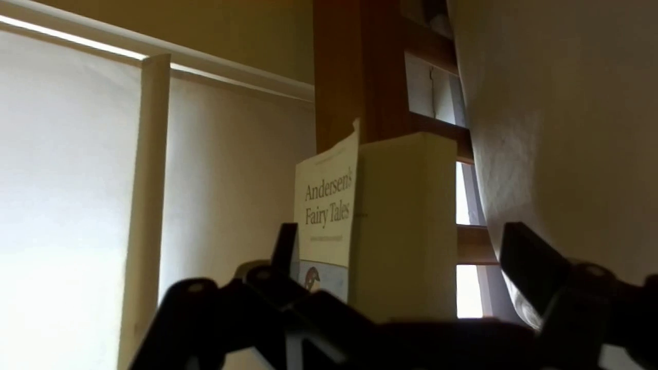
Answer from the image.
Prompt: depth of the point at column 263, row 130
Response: approx. 34.5 cm

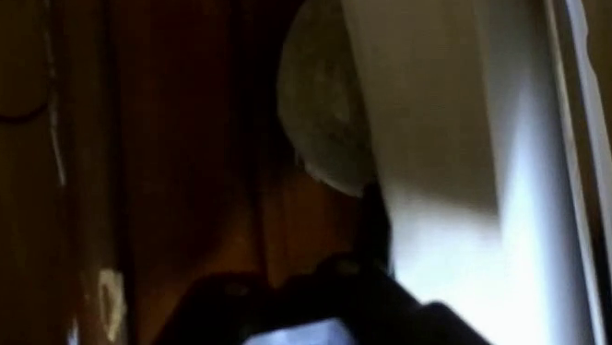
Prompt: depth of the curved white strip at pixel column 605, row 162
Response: approx. 25.2 cm

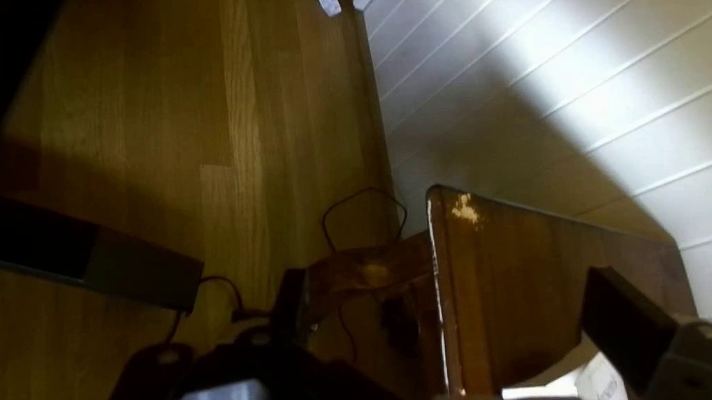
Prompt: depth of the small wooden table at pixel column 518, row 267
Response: approx. 41.7 cm

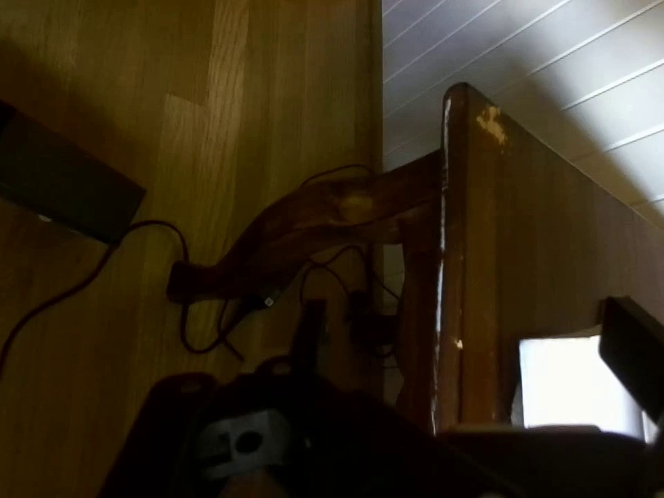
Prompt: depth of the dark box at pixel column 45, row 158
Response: approx. 51.4 cm

